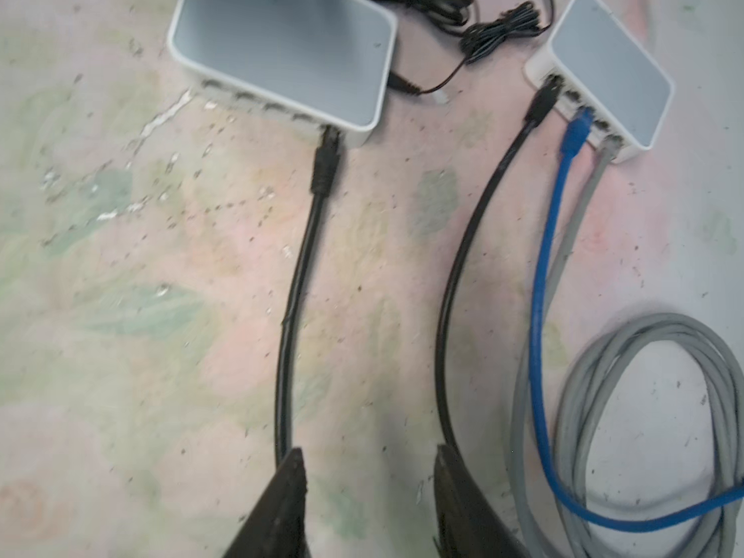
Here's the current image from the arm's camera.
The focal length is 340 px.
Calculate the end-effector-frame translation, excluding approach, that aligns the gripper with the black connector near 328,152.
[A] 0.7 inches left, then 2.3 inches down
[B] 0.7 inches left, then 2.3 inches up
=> B
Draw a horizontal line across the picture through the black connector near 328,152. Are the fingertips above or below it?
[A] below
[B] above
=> A
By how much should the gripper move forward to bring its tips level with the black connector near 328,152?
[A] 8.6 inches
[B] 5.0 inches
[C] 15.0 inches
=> B
